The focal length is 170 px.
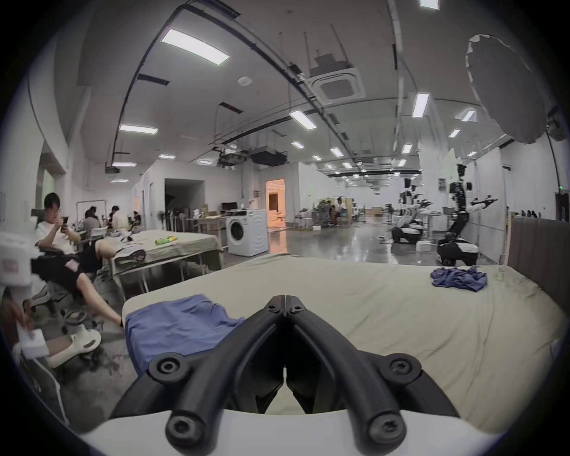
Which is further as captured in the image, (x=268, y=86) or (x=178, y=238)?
(x=268, y=86)

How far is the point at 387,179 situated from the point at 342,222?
3.23m

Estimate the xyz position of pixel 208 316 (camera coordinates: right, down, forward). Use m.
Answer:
(-0.249, 0.288, 0.469)

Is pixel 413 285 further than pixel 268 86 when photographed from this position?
No

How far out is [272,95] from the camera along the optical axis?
14.872ft

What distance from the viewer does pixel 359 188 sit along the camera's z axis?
7.40 meters

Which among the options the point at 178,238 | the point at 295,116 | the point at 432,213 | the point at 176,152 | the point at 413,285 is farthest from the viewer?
the point at 176,152

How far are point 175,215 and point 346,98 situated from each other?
6.50 m

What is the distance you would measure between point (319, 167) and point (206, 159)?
5.53 meters

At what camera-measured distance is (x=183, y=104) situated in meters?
4.18

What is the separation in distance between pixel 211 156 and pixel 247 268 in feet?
25.34

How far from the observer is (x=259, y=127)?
4.98 m

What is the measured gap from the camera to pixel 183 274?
172.7 centimetres

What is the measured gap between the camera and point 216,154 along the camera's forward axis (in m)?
7.00

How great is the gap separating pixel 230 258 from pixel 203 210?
1.19 metres

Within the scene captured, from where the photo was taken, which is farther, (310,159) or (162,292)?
(310,159)

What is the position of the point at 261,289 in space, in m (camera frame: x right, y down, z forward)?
(-0.106, 0.276, 0.723)

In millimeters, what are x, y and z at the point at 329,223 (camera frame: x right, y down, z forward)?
(1868, -194, 6872)

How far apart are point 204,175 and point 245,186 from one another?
6.775 feet

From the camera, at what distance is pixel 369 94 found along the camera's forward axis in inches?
171.04

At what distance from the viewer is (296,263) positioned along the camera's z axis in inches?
43.24

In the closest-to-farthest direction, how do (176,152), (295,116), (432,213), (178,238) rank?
(178,238) → (432,213) → (295,116) → (176,152)

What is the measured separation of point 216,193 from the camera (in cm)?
708.2
